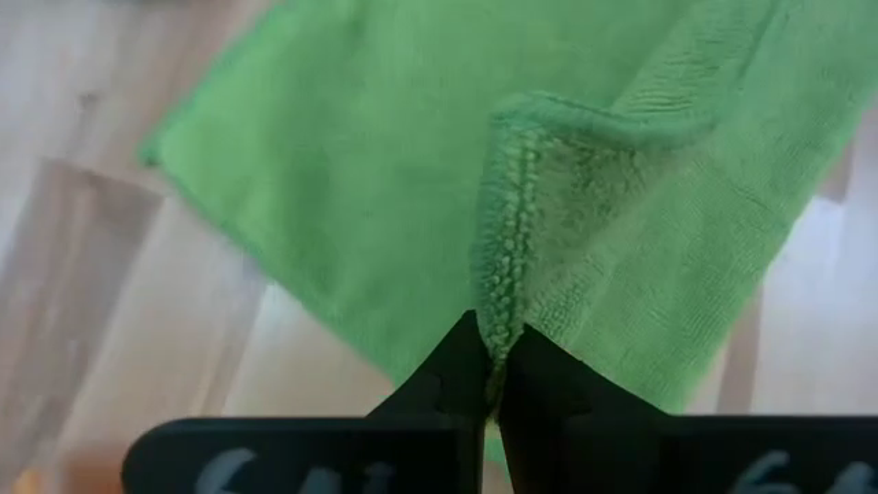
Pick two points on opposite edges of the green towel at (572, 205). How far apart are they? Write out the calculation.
Real size ≈ 24.3 cm
Opposite edges: (198, 205), (803, 205)
Size in the image = 803 − 198 = 605 px
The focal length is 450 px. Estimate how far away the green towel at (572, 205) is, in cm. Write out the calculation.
Distance from the camera = focal length × real size ÷ size in the image = 450 × 24.3 ÷ 605 = 18.1 cm
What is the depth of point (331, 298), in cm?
15.5
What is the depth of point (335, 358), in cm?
15.3
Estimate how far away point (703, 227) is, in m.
0.182
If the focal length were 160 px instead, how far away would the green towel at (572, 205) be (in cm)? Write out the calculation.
Distance from the camera = focal length × real size ÷ size in the image = 160 × 24.3 ÷ 605 = 6.4 cm
